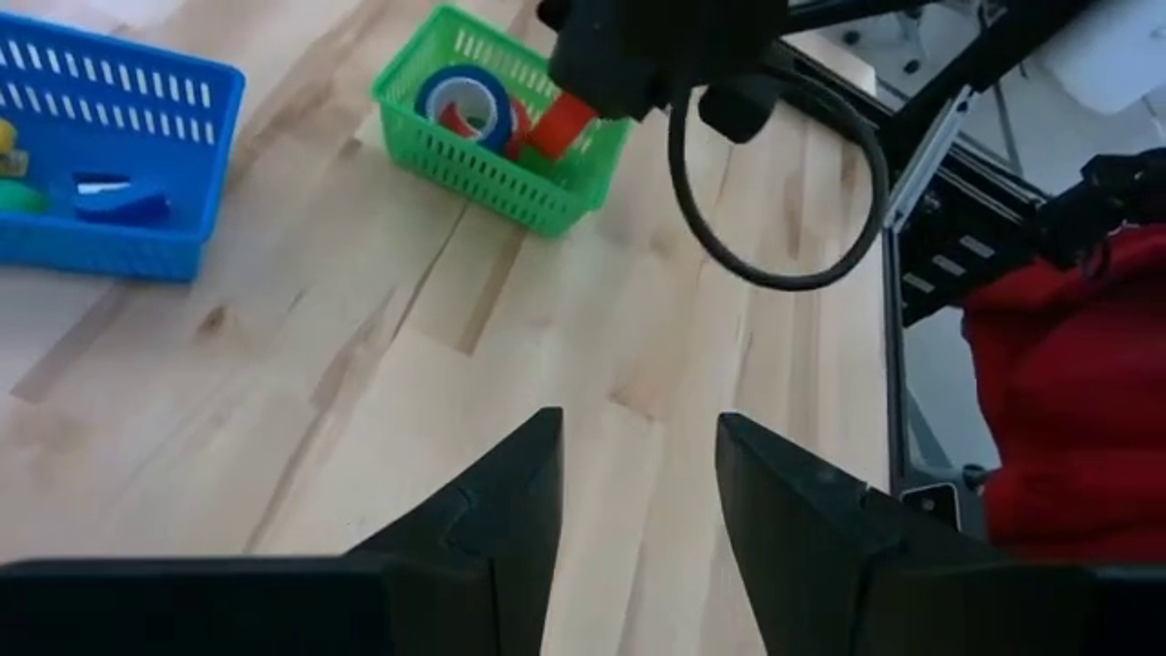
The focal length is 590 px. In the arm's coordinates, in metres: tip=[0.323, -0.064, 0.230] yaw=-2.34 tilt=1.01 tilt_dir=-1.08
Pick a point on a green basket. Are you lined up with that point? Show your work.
Green basket: at (536, 183)
Going straight down, the gripper lands at: (392, 620)
Gap right in the image ≈ 0.033 m
Gap up in the image ≈ 0.255 m
Image right, in the arm's axes = (cos(yaw), sin(yaw)) = (cos(-2.34), sin(-2.34)) = (-0.696, -0.718)
Image up, in the arm's axes = (-sin(yaw), cos(yaw)) = (0.718, -0.696)
Move = gap right × image right + gap up × image up = 0.033 × (-0.696, -0.718) + 0.255 × (0.718, -0.696) = (0.160, -0.201) m
Target = tip + move = (0.323, -0.064) + (0.160, -0.201) = (0.483, -0.265) m
Distance to move = √(0.160² + (-0.201)²) = 0.257 m
Lined up (within 0.02 m)? 0.257 ≥ 0.02, so no
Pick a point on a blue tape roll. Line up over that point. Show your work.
Blue tape roll: at (463, 84)
Going straight down, the gripper lands at: (392, 620)
Gap right in the image ≈ -0.026 m, after correcting for the viewing angle (in raw pixels, the point is right of the landing spot)
Gap up in the image ≈ 0.317 m
Image right, in the arm's axes = (cos(yaw), sin(yaw)) = (cos(-2.34), sin(-2.34)) = (-0.696, -0.718)
Image up, in the arm's axes = (-sin(yaw), cos(yaw)) = (0.718, -0.696)
Move = gap right × image right + gap up × image up = -0.026 × (-0.696, -0.718) + 0.317 × (0.718, -0.696) = (0.246, -0.202) m
Target = tip + move = (0.323, -0.064) + (0.246, -0.202) = (0.569, -0.266) m
Distance to move = √(0.246² + (-0.202)²) = 0.318 m
Lined up before moving (within 0.02 m)? 0.318 ≥ 0.02, so no
